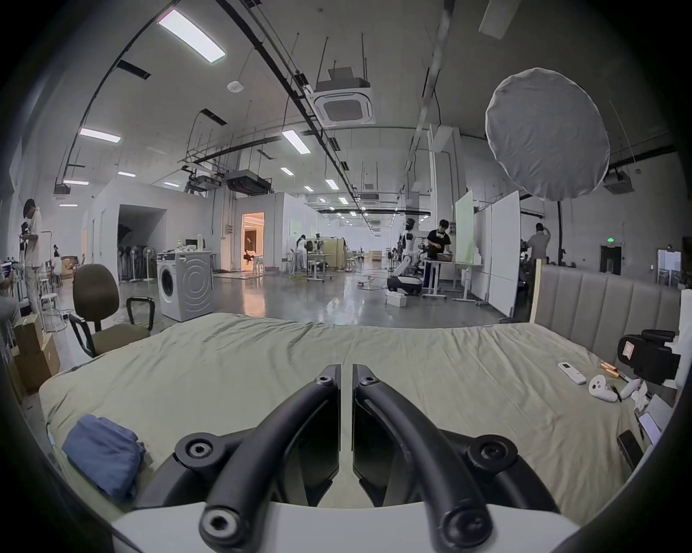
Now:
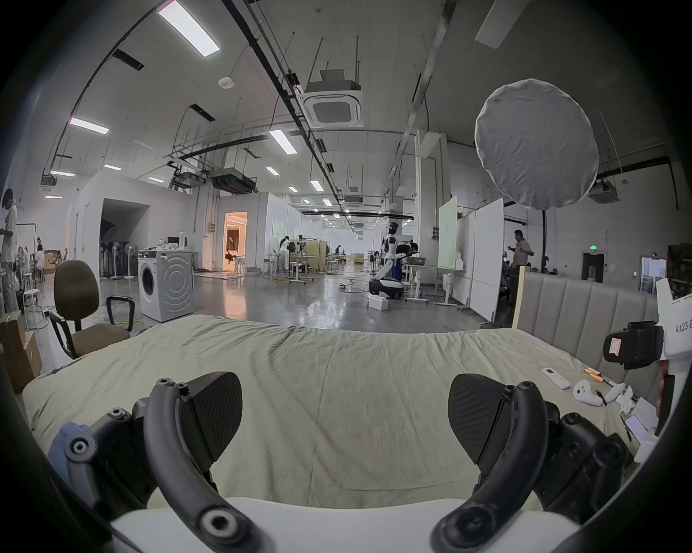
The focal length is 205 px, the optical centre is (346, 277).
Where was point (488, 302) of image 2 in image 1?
[506, 297]
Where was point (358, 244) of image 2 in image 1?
[376, 242]
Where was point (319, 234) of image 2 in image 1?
[336, 232]
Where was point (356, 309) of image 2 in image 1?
[375, 306]
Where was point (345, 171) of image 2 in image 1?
[360, 169]
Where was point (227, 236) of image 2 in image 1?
[245, 237]
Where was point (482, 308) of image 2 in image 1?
[500, 303]
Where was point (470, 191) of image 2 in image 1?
[486, 184]
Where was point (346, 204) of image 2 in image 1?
[362, 201]
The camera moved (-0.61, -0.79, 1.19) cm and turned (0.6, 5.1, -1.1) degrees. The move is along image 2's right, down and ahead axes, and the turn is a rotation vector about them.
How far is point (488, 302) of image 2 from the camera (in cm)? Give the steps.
Same point in image 1: (506, 297)
Lens distortion: too large to triangulate
Depth ≈ 249.8 cm
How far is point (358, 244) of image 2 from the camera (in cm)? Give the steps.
Same point in image 1: (376, 242)
Lens distortion: small
Without the rotation = (376, 242) rotated by (-0.6, -5.1, 1.1) degrees = (358, 245)
Parallax in y = 245 − 244 = 1 px, too small to triangulate
Depth ≈ 723.1 cm
